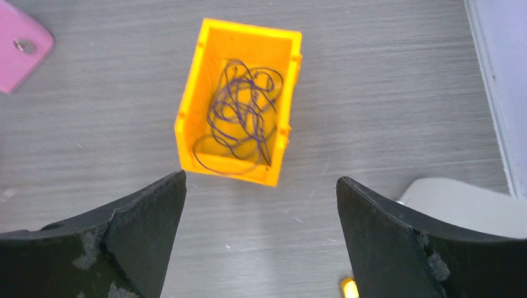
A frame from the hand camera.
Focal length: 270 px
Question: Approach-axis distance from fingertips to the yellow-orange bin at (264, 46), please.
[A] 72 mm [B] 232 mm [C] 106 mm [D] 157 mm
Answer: [B]

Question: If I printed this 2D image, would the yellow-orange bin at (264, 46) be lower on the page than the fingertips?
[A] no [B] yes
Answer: [A]

